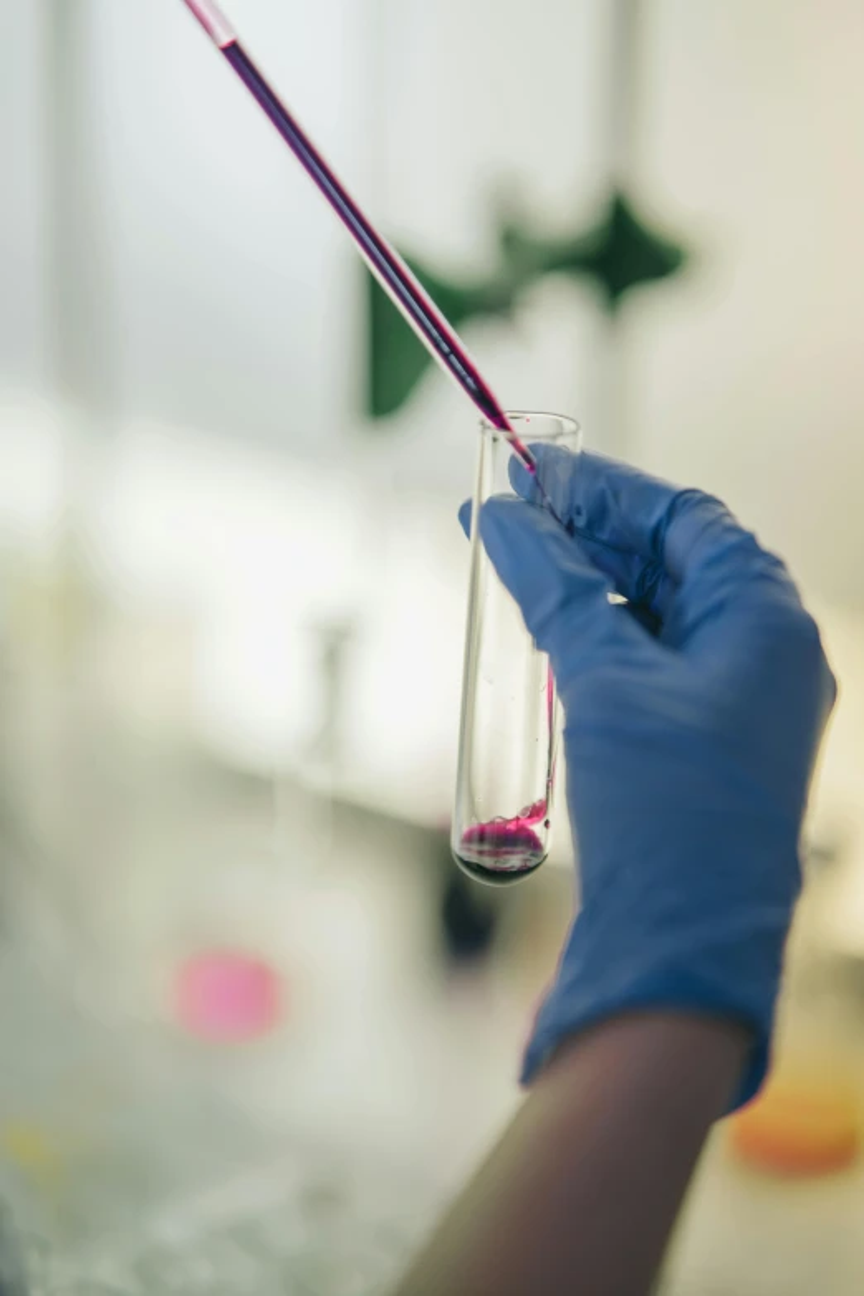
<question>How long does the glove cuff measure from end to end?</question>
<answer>around 0.065 metres</answer>
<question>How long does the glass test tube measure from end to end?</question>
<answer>around 0.147 metres</answer>
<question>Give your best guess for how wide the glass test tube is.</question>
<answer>I'd say 0.029 metres.</answer>
